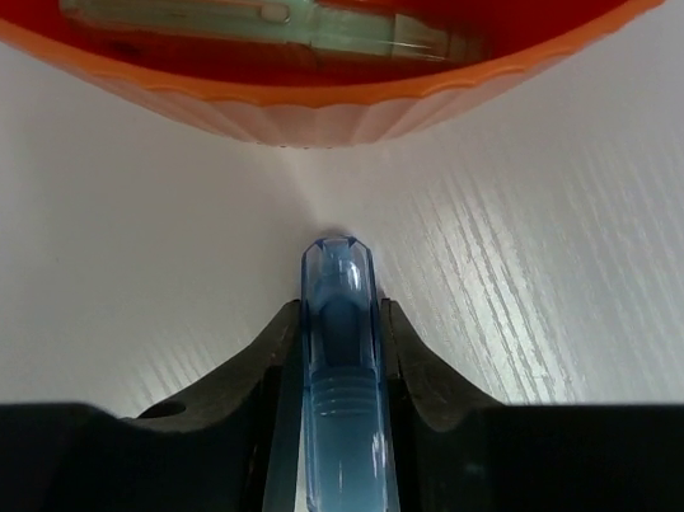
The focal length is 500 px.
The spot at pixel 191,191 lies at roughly 0.14 m from the camera.
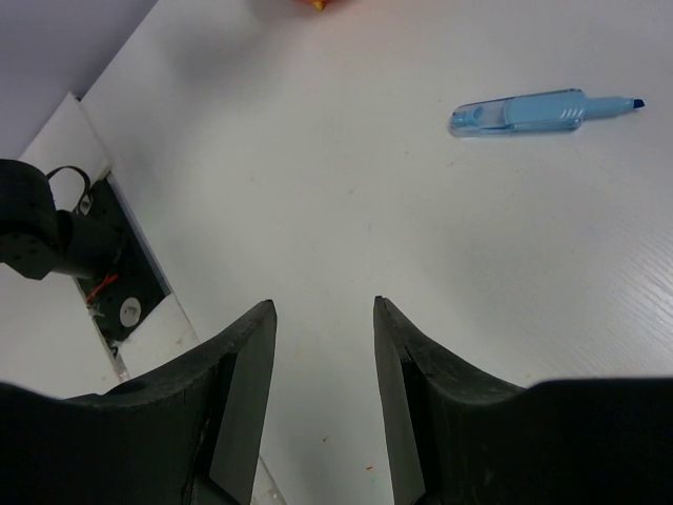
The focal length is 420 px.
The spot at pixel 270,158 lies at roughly 0.38 m from the camera.
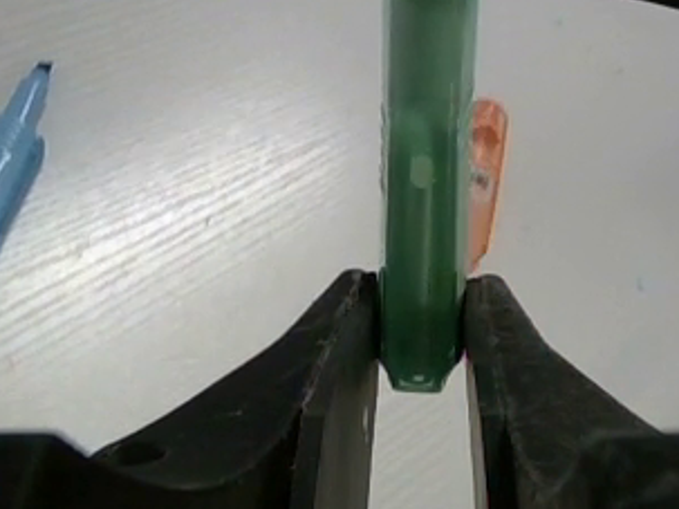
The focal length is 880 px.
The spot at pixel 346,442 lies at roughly 0.08 m from the camera.
